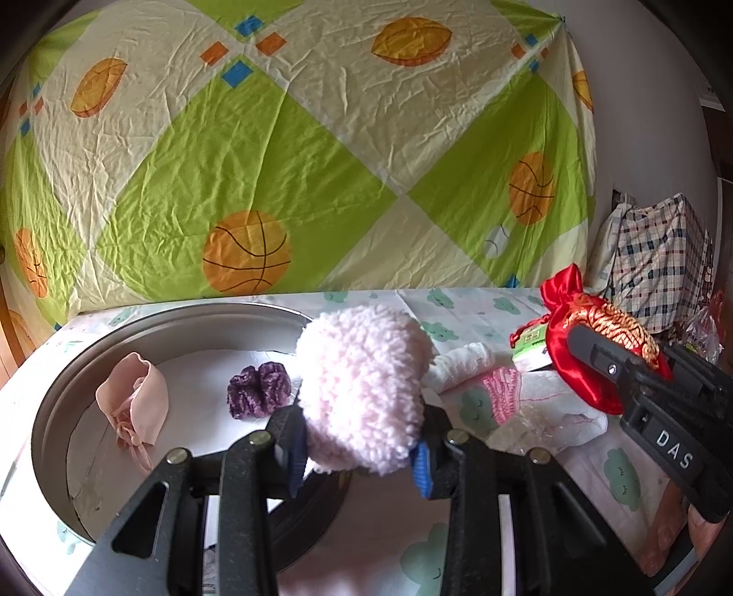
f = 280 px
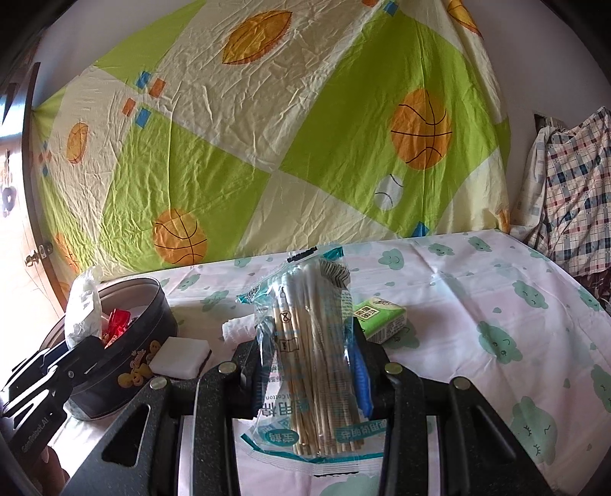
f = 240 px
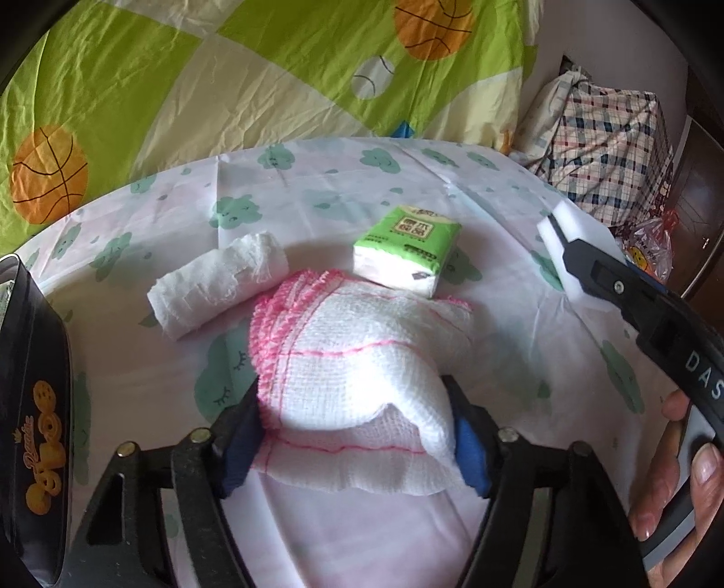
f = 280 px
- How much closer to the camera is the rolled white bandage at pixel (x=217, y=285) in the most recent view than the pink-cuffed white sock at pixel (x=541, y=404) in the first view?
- 2.6 inches
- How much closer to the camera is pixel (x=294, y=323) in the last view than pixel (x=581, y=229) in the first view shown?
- 13.7 inches
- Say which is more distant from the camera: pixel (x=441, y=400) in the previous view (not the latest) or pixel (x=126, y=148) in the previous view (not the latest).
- pixel (x=126, y=148) in the previous view (not the latest)
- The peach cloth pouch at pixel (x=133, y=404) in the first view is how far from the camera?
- 6.2 inches
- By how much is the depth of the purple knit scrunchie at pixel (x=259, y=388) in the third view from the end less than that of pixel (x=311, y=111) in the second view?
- 5.5 inches
